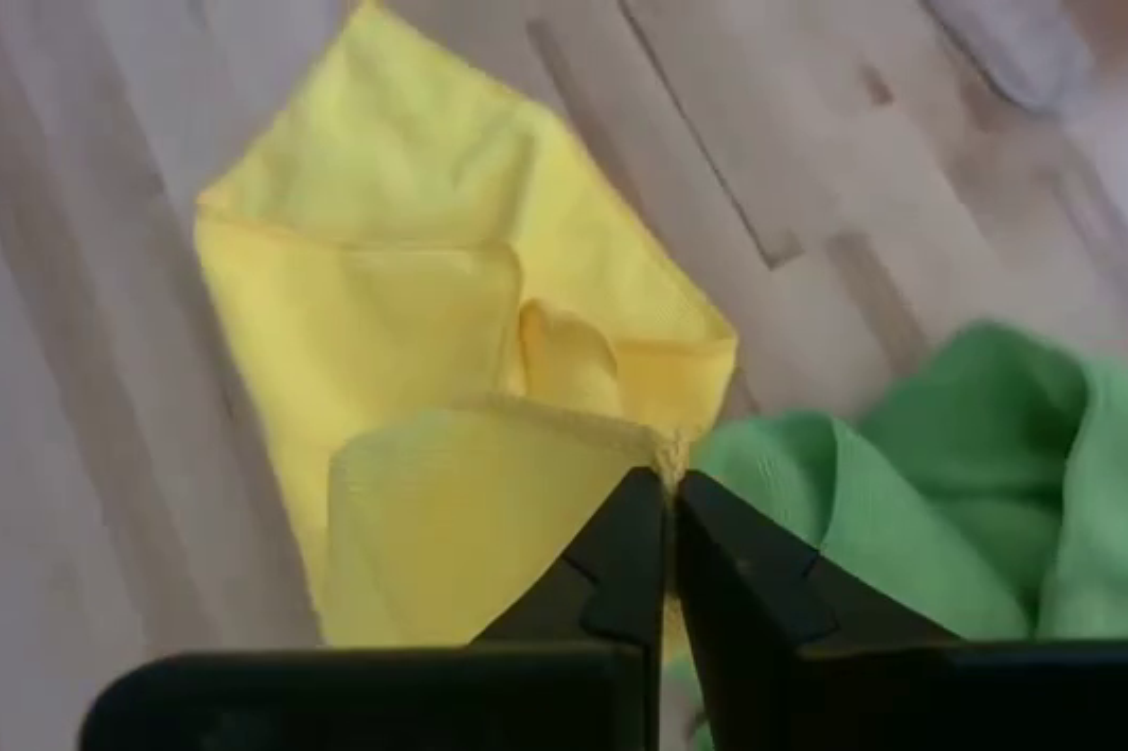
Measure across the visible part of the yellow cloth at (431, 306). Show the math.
True size ≈ 18.3 cm
Edges: (270, 450), (592, 165)
Size in the image = sqrt((592 - 270)^2 + (450 - 165)^2) = 430 px
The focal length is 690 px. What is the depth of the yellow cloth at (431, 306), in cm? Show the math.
Depth = focal length * true size / size in the image = 690 * 18.3 / 430 = 29.4 cm
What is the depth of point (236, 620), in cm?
28.2
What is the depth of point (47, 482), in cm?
29.2
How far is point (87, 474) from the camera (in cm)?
29.2
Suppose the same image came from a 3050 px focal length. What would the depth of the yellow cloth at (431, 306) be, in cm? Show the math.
Depth = focal length * true size / size in the image = 3050 * 18.3 / 430 = 129.8 cm
